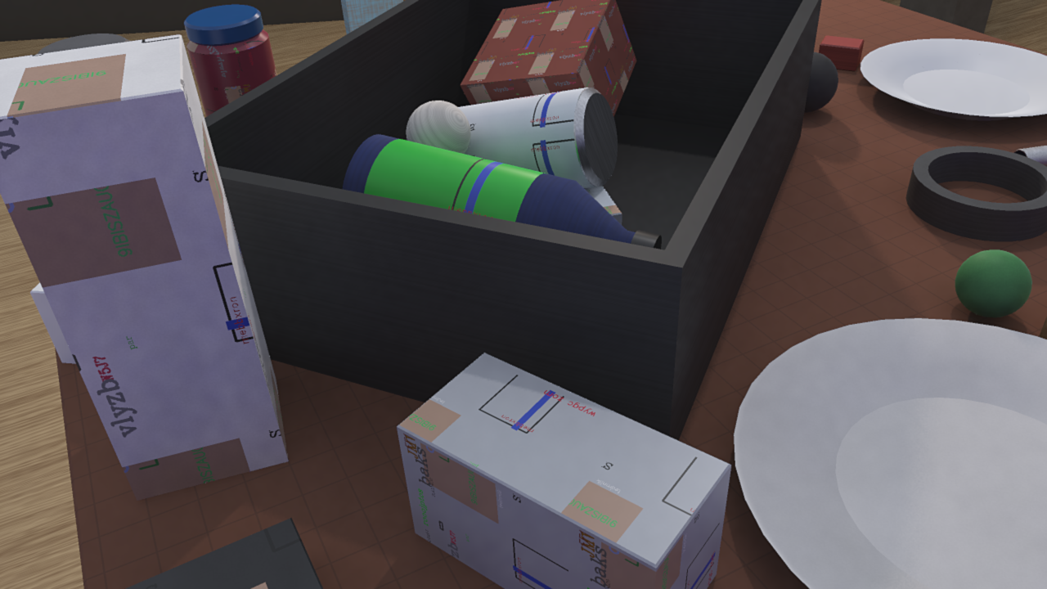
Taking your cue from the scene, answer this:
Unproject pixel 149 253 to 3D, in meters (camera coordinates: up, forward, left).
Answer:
(0.017, 0.356, 0.154)

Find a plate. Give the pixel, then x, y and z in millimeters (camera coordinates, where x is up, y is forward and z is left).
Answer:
[961, 78], at (199, 797, -404)

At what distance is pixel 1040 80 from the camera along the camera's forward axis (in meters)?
0.77

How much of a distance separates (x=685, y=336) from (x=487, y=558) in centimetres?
13.2

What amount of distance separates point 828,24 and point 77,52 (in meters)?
0.80

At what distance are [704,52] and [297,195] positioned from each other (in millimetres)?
408

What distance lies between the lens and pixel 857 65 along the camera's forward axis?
0.83 metres

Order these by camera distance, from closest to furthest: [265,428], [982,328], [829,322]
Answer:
1. [265,428]
2. [982,328]
3. [829,322]

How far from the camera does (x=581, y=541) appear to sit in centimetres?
31.8

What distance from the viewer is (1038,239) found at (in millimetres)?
580

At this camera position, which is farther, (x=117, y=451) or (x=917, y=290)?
(x=917, y=290)

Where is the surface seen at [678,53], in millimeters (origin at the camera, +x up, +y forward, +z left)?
(199, 713, -128)

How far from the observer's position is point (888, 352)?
47.1 cm

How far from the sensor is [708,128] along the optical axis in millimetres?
735

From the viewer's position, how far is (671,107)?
2.433 feet

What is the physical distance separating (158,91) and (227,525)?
8.04 inches

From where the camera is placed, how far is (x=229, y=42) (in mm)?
664

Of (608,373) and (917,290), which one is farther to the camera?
(917,290)
